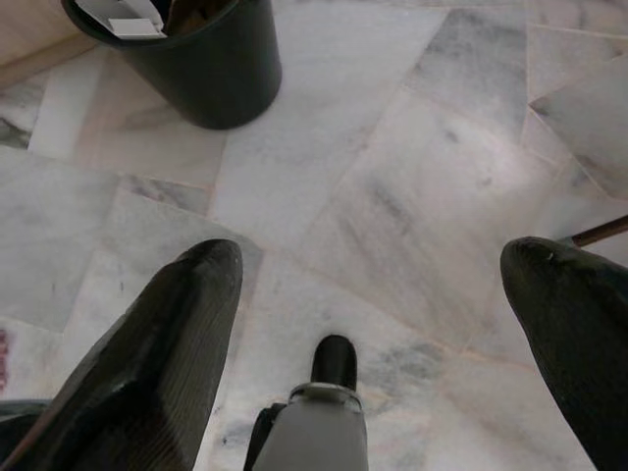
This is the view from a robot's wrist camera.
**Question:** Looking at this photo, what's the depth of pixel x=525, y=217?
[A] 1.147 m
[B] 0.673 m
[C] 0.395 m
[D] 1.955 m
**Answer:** B

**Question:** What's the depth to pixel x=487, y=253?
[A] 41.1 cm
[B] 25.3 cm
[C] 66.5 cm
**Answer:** C

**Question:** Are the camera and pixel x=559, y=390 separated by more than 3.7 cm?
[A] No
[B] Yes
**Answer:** B

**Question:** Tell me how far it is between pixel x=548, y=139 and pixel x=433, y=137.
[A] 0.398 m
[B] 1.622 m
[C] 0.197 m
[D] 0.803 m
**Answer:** C

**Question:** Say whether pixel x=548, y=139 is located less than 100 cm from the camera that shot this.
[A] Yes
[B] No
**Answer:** A

